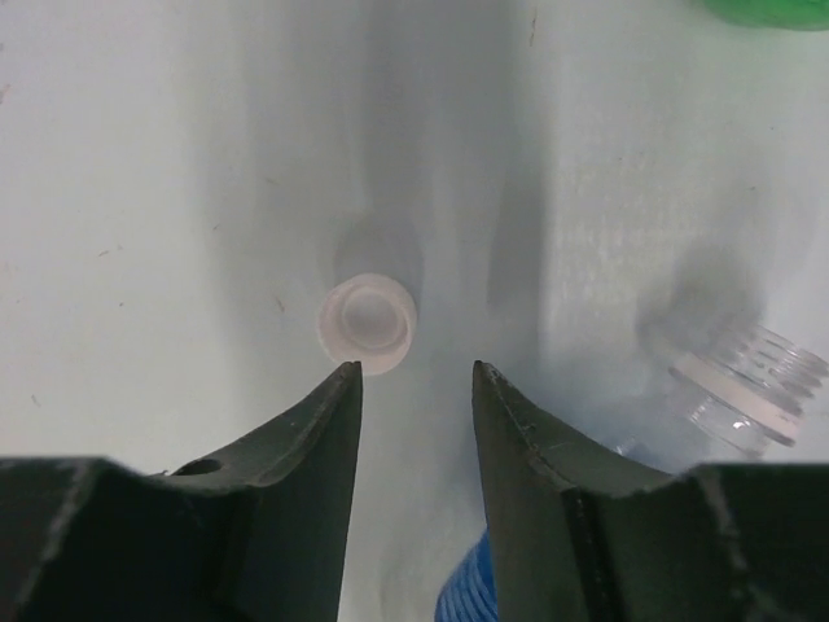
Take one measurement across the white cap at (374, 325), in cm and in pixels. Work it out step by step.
Physical size ≈ 3.2 cm
Edge pixels: (324, 304), (411, 340)
Size in the image = √((411 − 324)² + (340 − 304)²) = 94 px
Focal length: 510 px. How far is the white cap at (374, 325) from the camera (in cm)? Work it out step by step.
Distance = focal length × physical size ÷ size in the image = 510 × 3.2 ÷ 94 = 17.4 cm
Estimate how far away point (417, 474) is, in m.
0.187
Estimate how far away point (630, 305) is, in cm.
15.5
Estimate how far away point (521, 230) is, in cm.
15.4
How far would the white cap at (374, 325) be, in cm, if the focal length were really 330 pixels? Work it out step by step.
Distance = focal length × physical size ÷ size in the image = 330 × 3.2 ÷ 94 = 11.2 cm
